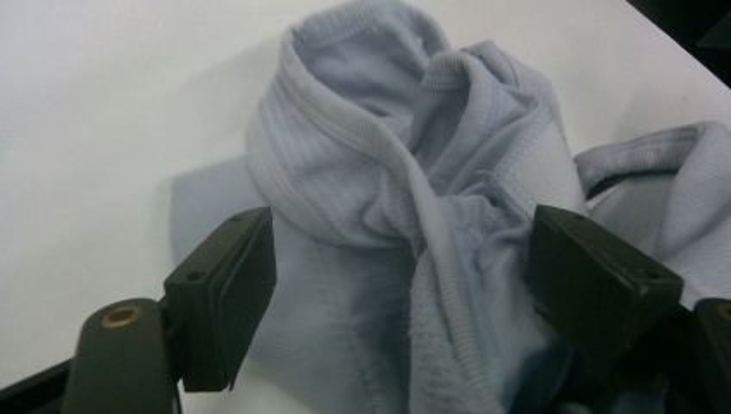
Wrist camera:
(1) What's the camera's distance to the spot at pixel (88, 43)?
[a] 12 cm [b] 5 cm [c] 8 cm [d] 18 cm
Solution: d
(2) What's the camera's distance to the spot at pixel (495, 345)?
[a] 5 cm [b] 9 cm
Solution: b
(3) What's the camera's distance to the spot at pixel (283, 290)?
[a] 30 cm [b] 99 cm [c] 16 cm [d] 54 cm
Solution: c
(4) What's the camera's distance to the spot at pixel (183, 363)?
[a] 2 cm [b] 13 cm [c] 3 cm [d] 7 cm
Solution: d
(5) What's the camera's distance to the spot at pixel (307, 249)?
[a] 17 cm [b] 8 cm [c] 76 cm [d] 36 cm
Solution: a
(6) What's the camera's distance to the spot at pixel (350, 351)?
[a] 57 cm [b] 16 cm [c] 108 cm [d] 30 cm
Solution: b
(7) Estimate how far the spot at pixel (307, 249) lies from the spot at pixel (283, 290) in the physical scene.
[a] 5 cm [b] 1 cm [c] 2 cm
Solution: c
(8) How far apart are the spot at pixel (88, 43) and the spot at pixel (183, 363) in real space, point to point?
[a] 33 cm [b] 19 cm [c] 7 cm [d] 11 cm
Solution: b
